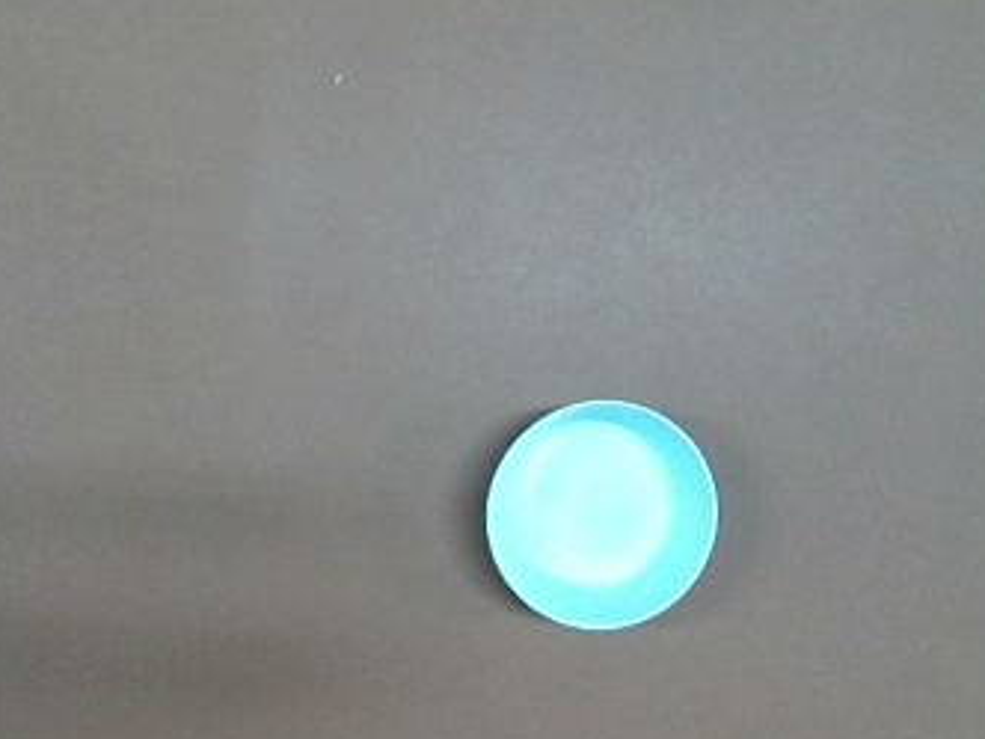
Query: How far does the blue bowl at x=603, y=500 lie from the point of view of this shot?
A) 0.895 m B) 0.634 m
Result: B
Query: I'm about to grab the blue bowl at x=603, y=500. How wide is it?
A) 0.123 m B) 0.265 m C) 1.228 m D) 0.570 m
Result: A
